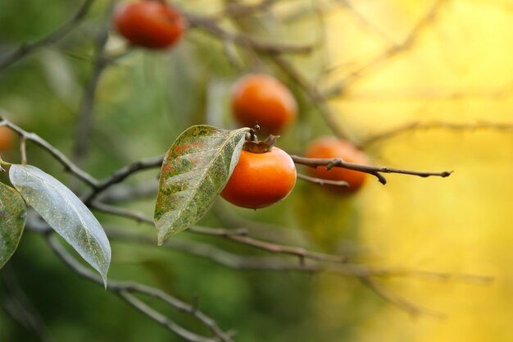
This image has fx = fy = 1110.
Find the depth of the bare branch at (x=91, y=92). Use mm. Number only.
1320
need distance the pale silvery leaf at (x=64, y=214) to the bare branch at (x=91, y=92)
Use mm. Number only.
598
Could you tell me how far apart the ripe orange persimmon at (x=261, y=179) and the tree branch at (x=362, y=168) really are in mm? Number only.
75
